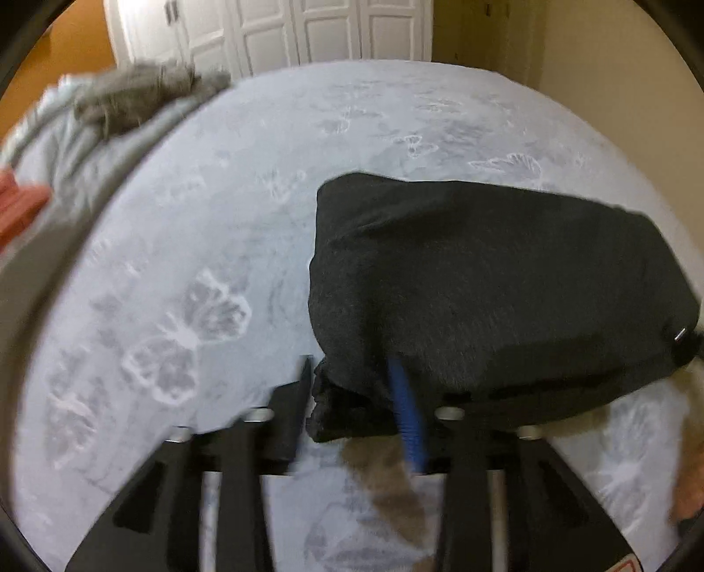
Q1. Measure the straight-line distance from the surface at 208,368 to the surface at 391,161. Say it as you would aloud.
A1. twenty-eight centimetres

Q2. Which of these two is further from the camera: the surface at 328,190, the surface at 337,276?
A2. the surface at 328,190

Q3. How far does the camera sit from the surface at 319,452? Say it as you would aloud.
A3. thirteen centimetres

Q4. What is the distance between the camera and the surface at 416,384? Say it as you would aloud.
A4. nine centimetres

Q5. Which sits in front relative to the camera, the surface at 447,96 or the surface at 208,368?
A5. the surface at 208,368

